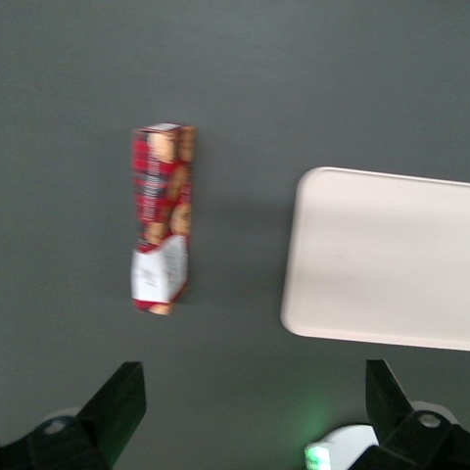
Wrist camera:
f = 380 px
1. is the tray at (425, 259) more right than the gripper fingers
Yep.
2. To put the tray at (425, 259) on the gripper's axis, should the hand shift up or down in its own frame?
Down.
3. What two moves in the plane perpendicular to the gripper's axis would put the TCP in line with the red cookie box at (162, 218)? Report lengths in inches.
Left: 4.6 inches / up: 1.3 inches.
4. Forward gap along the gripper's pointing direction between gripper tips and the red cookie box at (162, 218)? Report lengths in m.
0.267 metres.
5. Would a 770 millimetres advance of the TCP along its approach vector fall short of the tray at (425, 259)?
Nope.
